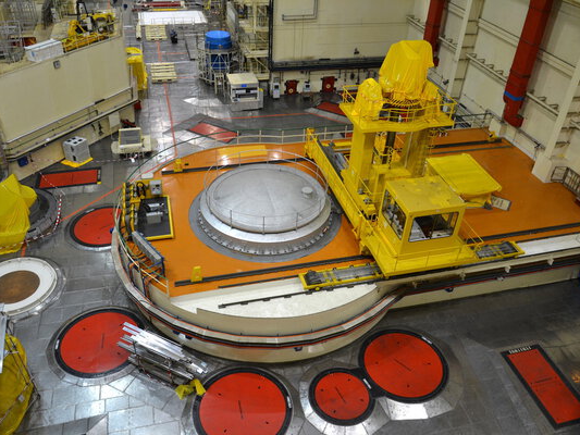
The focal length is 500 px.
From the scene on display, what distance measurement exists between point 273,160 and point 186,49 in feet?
58.0

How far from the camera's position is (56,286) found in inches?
526

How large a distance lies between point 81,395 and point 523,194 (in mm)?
13001

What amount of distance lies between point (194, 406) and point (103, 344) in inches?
113

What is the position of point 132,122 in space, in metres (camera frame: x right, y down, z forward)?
(-6.59, -3.98, 20.81)

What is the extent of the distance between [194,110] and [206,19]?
43.0 ft

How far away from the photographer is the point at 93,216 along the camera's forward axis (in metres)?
15.9

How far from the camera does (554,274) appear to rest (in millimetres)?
14111

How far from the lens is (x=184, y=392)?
1084 centimetres

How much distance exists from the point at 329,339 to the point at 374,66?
17057mm

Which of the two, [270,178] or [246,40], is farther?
[246,40]

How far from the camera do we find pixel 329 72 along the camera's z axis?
2448 centimetres

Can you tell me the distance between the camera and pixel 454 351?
12193mm

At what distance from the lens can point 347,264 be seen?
12114 mm

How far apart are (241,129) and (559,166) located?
12201mm

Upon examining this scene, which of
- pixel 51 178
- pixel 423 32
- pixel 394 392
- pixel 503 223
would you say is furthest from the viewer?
pixel 423 32

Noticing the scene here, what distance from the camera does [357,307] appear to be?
11.5 m

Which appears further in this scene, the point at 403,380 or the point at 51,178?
the point at 51,178

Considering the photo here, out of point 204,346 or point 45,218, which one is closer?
point 204,346

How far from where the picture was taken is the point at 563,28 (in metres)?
15.1

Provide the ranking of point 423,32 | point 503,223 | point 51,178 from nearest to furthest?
1. point 503,223
2. point 51,178
3. point 423,32

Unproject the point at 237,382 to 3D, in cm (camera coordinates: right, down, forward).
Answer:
(-117, 369, 1115)

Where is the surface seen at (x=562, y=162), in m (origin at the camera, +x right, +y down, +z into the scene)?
(8.27, -1.67, 15.18)
